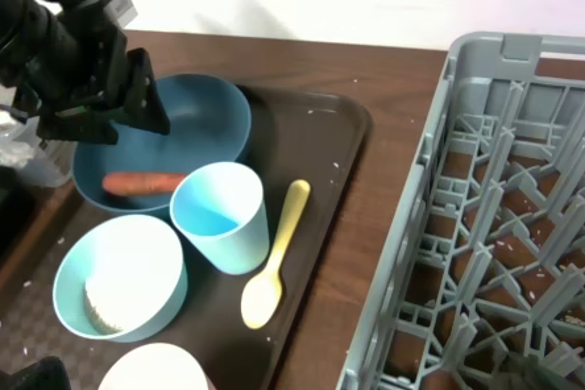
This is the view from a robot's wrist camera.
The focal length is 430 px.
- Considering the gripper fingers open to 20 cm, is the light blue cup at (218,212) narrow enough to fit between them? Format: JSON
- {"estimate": true}
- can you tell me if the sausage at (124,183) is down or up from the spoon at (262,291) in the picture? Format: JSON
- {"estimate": "up"}
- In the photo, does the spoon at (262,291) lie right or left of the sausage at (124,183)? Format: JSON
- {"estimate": "right"}
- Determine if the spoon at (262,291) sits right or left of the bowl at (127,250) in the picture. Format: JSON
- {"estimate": "right"}
